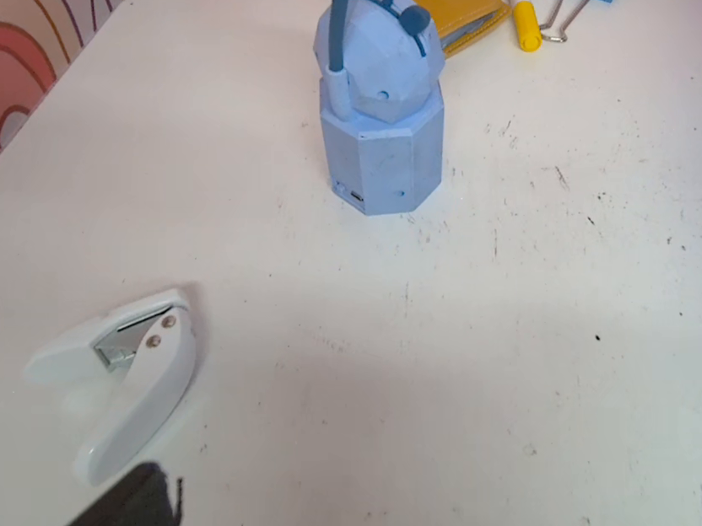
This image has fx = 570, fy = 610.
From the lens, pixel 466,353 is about 248 mm away.
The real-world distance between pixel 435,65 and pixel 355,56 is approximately 36 mm.
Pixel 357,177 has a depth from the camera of 271 mm.
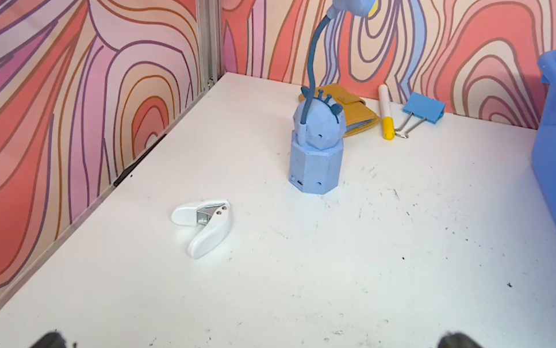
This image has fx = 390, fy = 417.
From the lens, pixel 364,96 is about 664 mm away.
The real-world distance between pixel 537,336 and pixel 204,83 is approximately 567 mm.
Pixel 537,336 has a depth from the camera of 340 mm.
